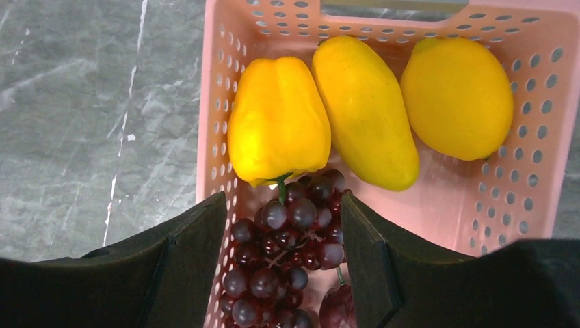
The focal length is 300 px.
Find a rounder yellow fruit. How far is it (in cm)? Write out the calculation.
Position in the image: (455, 89)
Opposite edges: (457, 38), (457, 157)
Size in pixels = 157 − 38 = 119 px
Physical size ≈ 7.9 cm
Distance = focal length × physical size ÷ size in pixels = 300 × 7.9 ÷ 119 = 19.9 cm
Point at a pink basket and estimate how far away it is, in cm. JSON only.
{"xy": [478, 204], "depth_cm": 22.4}
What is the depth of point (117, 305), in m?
0.058
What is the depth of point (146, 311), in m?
0.069
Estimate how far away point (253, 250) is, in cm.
22.7
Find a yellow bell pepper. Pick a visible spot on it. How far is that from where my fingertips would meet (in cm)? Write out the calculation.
Where the fingertips would meet: pixel (283, 200), depth ≈ 14.9 cm
Yellow bell pepper: pixel (278, 126), depth ≈ 18.9 cm
Forward = object depth − fingertip depth = 18.9 − 14.9 = 4.0 cm
Right of the fingertips ≈ -0.5 cm
Down from the fingertips ≈ -4.2 cm
Total distance = √(forward² + right² + down²) = √(4.0² + (-0.5)² + (-4.2)²) = 5.8 cm
